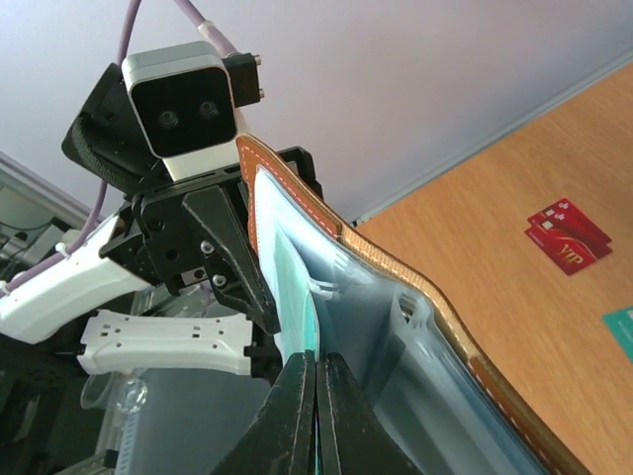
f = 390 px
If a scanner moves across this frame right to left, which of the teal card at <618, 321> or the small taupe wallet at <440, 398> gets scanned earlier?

the teal card

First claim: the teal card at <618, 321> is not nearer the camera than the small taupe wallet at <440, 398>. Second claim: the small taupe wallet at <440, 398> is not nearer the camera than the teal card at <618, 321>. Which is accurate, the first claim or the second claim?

the first claim

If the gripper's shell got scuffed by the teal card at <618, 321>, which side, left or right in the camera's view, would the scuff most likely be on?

right

